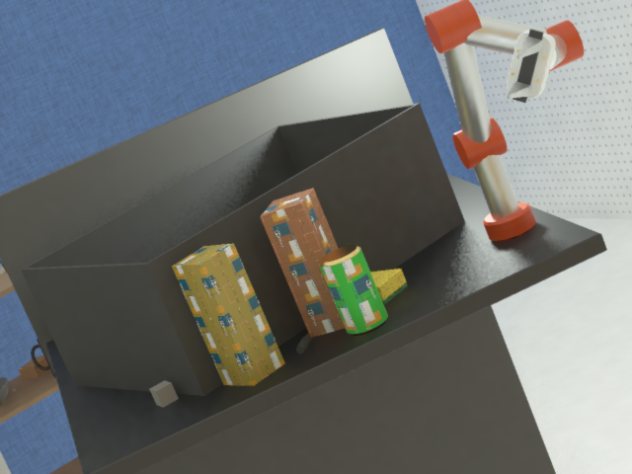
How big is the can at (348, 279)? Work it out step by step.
Real span ≈ 13.2 cm
Opposite edges: (336, 249), (370, 331)
Span in the image = √((370 − 336)² + (331 − 249)²) = 89 px
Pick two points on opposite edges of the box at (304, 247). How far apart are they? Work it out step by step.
Real span ≈ 21.5 cm
Opposite edges: (285, 198), (338, 329)
Span in the image = √((338 − 285)² + (329 − 198)²) = 141 px
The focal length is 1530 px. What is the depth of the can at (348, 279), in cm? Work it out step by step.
Distance = focal length × real span ÷ span in the image = 1530 × 13.2 ÷ 89 = 226.9 cm
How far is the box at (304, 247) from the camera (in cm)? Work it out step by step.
Distance = focal length × real span ÷ span in the image = 1530 × 21.5 ÷ 141 = 233.3 cm
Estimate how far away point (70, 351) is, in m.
2.556
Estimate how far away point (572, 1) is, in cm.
506.7
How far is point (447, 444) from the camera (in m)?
3.182
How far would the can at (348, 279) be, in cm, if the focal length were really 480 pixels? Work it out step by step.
Distance = focal length × real span ÷ span in the image = 480 × 13.2 ÷ 89 = 71.2 cm
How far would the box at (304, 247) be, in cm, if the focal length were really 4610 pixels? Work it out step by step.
Distance = focal length × real span ÷ span in the image = 4610 × 21.5 ÷ 141 = 702.9 cm
